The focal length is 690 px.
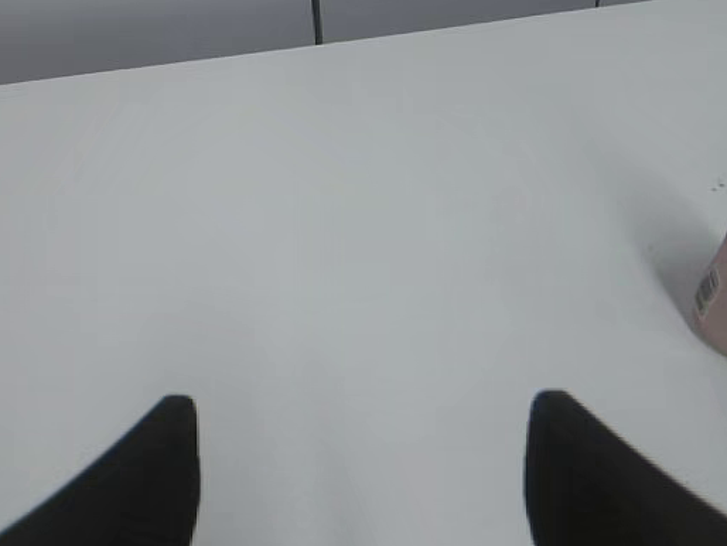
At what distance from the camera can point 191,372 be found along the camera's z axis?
0.358 meters

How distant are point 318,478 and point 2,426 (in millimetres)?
158

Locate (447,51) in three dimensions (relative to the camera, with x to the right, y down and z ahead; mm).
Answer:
(70, -184, 574)

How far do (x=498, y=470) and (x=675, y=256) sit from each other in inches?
6.87

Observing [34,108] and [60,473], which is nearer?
[60,473]

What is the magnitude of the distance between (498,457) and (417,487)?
1.57 inches

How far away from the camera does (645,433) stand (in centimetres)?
33.2

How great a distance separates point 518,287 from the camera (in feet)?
1.280

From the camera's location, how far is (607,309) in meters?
0.377

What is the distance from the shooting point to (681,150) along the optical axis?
0.469 meters

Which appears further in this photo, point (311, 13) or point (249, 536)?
point (311, 13)

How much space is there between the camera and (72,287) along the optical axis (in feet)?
1.314

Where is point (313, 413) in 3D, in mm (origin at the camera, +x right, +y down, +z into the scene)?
(-24, 67, 338)

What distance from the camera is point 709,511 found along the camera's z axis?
3.32 inches

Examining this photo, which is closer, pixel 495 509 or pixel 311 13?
pixel 495 509

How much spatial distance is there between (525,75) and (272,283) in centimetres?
28.1

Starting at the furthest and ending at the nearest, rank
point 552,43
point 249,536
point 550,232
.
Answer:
point 552,43, point 550,232, point 249,536

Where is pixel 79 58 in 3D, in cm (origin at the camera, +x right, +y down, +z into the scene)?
(-26.5, -20.0, 64.0)

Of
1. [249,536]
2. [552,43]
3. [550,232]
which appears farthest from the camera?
[552,43]

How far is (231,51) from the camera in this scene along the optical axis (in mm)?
664

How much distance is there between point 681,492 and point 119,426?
11.87 inches

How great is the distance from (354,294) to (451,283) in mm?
55

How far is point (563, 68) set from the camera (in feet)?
1.796
